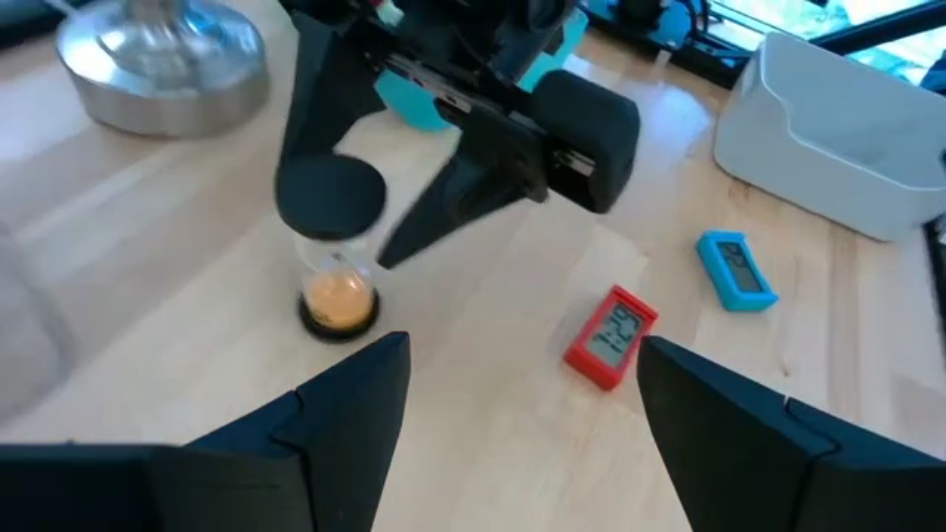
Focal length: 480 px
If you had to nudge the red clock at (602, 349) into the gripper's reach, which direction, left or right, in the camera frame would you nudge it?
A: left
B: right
A: left

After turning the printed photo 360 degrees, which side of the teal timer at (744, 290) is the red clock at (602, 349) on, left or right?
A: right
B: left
B: left

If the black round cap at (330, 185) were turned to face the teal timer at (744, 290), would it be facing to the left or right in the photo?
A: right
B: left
A: right

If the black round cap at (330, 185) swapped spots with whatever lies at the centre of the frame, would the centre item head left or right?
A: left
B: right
A: left

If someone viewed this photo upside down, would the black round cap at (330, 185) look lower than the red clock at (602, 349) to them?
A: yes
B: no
A: yes

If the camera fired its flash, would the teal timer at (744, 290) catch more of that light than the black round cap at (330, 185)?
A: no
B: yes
A: no

